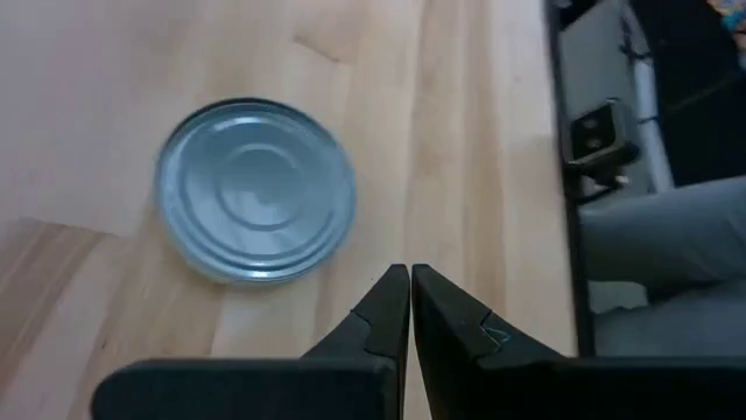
Judging by the image, how wide do you think the silver-lidded tuna tin is in metres?
0.085 m.
Camera distance of the silver-lidded tuna tin in metres?
0.167 m.
